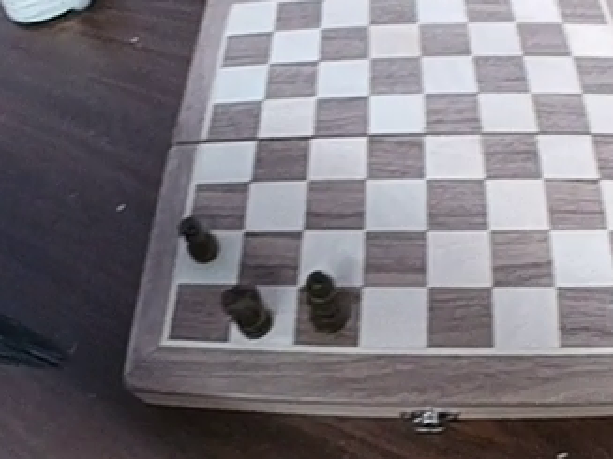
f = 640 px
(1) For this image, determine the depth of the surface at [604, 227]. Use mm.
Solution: Around 292 mm.
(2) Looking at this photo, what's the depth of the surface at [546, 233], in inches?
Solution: Around 11.6 in.
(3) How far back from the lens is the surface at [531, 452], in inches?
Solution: Around 10.6 in.
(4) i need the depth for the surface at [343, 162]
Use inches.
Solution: Around 13.2 in.
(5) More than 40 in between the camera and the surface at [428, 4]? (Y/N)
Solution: N.
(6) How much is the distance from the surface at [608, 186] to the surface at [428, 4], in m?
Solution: Around 0.166 m.
